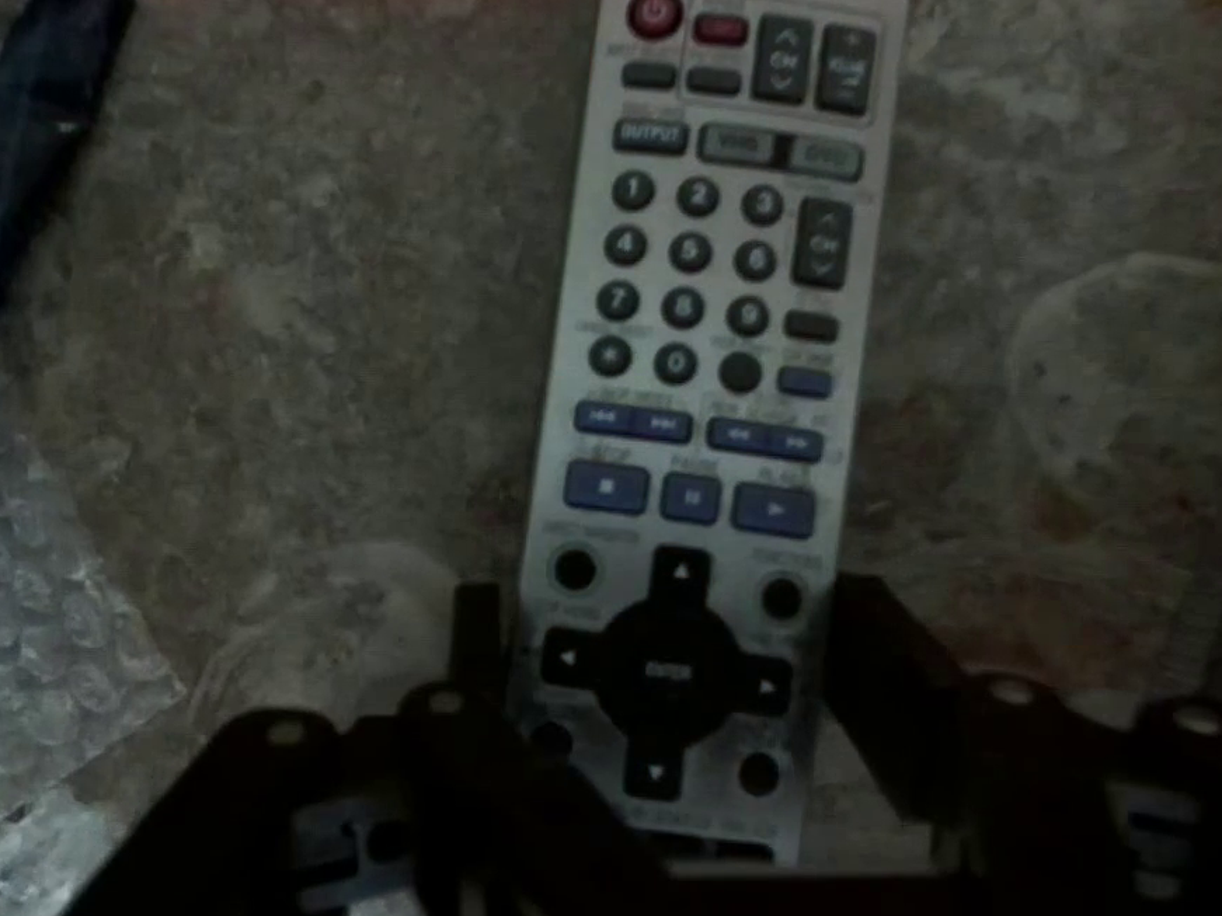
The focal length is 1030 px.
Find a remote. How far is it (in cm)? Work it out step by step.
Position in the image: (710, 393)
Opposite edges: (545, 392), (854, 433)
Span in the image = √((854 − 545)² + (433 − 392)²) = 312 px
Real span ≈ 4.9 cm
Depth = focal length × real span / span in the image = 1030 × 4.9 / 312 = 16.2 cm
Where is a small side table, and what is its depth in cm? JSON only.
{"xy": [309, 263], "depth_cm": 19.0}
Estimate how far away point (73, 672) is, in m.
0.190
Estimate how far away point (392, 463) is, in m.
0.188
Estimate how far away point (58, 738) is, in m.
0.191
